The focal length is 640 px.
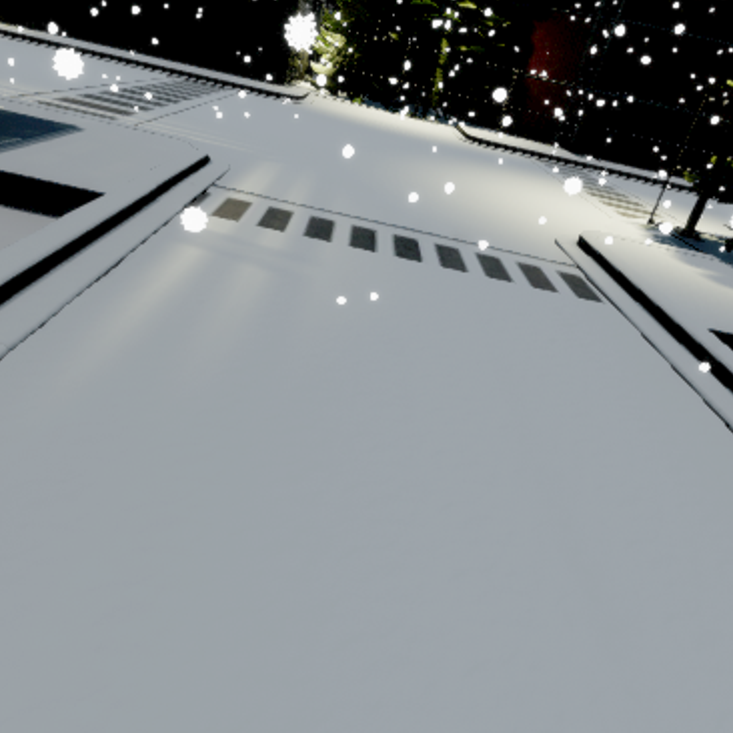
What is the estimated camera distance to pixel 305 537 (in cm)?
376

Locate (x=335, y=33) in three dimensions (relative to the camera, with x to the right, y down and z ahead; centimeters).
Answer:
(-166, -1712, 3287)

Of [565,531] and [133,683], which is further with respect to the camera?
[565,531]

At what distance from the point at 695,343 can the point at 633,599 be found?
522 cm

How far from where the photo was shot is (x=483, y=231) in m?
12.5

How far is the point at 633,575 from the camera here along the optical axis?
419 centimetres

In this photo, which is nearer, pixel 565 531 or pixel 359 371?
pixel 565 531

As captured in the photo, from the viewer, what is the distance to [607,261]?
1134cm

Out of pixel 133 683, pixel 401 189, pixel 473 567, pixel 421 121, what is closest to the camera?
pixel 133 683

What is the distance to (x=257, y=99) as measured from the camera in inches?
990

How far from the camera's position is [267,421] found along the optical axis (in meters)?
4.76

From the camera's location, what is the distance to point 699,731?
3.26 meters

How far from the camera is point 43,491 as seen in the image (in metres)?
3.54

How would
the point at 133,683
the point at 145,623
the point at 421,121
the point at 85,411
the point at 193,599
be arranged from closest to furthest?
the point at 133,683
the point at 145,623
the point at 193,599
the point at 85,411
the point at 421,121

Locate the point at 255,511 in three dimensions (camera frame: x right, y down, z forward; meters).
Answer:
(-0.68, 0.88, 3.84)

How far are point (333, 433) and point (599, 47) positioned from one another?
108 feet

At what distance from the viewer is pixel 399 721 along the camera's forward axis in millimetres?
2855

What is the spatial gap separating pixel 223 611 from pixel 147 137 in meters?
11.2

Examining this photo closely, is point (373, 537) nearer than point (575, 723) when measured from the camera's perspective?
No

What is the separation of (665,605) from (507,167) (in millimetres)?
20718

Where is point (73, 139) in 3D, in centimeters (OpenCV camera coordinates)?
(-497, -384, 1050)

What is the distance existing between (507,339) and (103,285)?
4453mm

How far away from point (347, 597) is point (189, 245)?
5655mm
